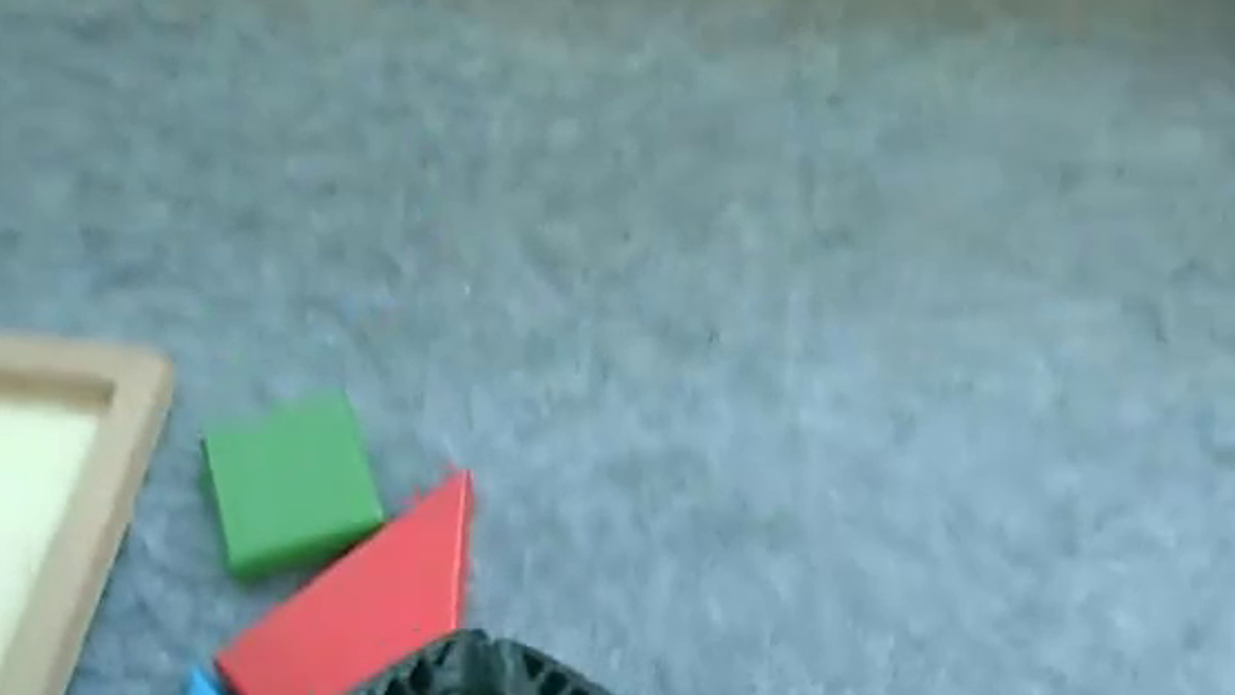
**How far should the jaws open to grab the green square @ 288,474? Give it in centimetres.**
3.4 cm.

